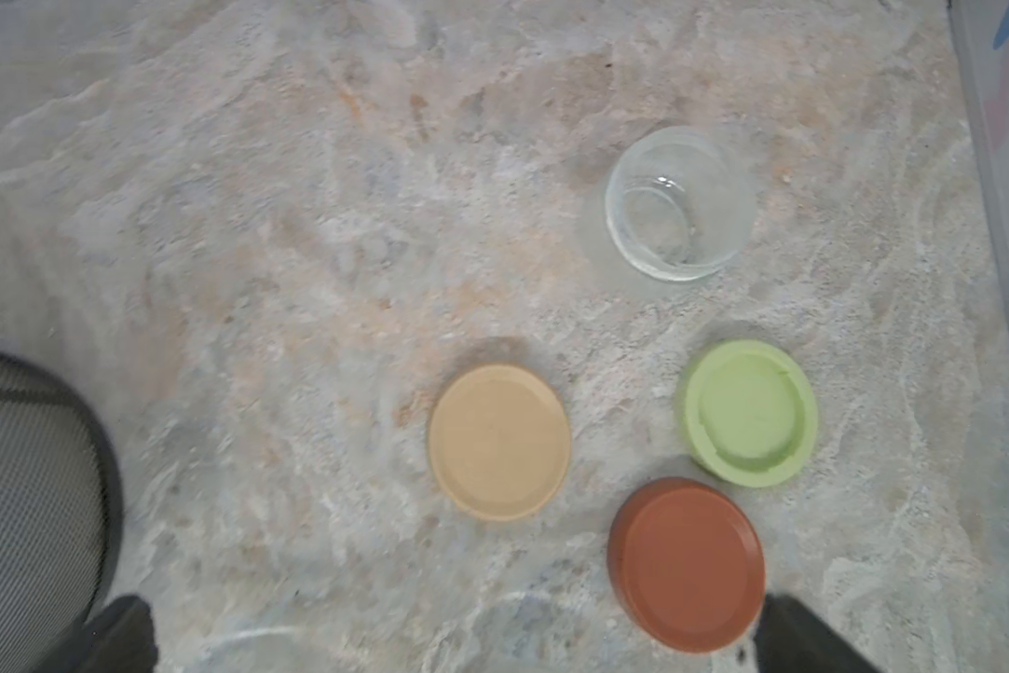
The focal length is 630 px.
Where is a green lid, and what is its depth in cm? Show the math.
Position in the image: (749, 417)
Edge pixels: (678, 413), (817, 413)
Span in pixels = 817 - 678 = 139 px
True span ≈ 8.4 cm
Depth = focal length * true span / span in pixels = 630 * 8.4 / 139 = 38.1 cm
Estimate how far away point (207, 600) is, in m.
0.346
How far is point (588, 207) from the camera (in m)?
0.401
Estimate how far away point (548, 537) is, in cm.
36.2
